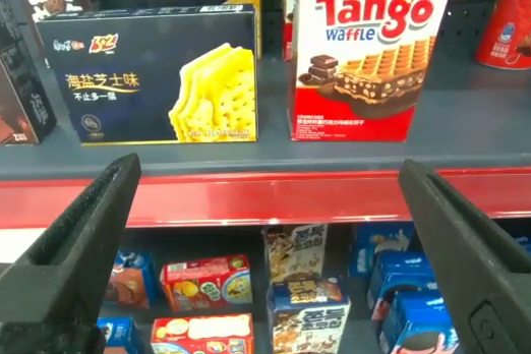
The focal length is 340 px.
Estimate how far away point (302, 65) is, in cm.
25.6
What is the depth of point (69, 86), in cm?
27.2
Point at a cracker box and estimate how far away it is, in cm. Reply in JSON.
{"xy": [157, 76], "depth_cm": 26.4}
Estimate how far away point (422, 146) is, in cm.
29.0
